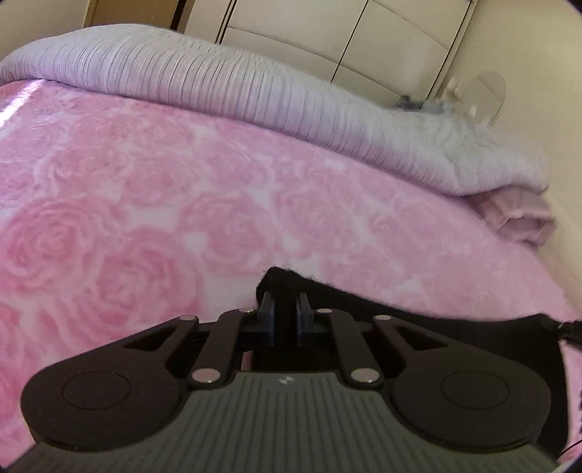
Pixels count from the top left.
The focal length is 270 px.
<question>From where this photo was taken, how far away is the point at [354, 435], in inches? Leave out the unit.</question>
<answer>1.6</answer>
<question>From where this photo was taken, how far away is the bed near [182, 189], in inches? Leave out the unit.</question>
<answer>11.9</answer>
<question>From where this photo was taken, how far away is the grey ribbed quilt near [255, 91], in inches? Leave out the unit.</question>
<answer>20.1</answer>
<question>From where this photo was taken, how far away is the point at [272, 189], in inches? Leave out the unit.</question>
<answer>14.9</answer>
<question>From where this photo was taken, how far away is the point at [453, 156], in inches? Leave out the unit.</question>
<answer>28.6</answer>
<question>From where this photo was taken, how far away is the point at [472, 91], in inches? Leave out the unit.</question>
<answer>57.0</answer>
